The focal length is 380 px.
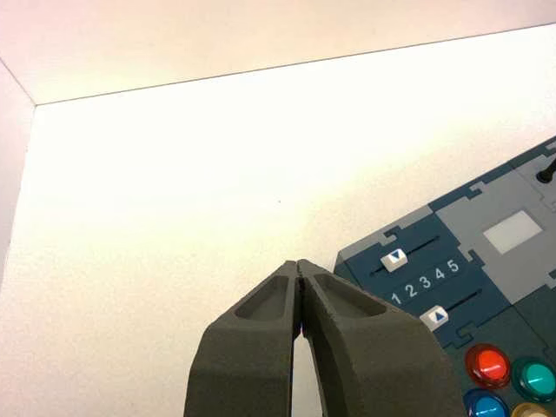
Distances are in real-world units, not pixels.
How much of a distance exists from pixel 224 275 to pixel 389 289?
7.40 inches

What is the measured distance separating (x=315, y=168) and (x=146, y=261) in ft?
0.785

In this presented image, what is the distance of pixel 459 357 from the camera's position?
293 millimetres

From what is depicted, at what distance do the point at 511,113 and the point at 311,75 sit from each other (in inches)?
11.23

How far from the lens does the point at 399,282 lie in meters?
0.324

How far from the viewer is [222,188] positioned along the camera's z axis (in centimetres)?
48.4

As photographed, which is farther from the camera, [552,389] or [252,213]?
[252,213]

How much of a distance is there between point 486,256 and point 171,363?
1.050 ft

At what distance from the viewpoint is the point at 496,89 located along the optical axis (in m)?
0.543

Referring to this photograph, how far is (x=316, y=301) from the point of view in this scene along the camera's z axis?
0.107 meters

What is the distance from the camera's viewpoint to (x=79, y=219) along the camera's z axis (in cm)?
47.2

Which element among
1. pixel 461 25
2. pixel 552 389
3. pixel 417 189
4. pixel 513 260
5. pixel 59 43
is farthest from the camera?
pixel 461 25

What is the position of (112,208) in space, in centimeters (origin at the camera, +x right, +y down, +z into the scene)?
(-21.2, 0.0, 47.8)

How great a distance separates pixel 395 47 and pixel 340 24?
10.7 cm

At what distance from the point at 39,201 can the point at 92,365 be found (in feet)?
0.768

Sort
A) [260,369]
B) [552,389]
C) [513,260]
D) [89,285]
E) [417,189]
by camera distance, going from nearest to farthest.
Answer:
[260,369]
[552,389]
[513,260]
[89,285]
[417,189]

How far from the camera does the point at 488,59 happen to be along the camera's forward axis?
1.882ft

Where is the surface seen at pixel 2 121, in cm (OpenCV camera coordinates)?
(-36.7, -11.7, 49.2)

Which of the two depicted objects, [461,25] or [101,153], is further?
[461,25]

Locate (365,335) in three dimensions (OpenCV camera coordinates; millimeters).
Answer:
(19, 28, 82)

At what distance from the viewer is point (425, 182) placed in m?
0.472

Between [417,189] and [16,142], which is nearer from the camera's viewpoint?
[417,189]

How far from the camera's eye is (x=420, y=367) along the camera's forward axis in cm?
7.1
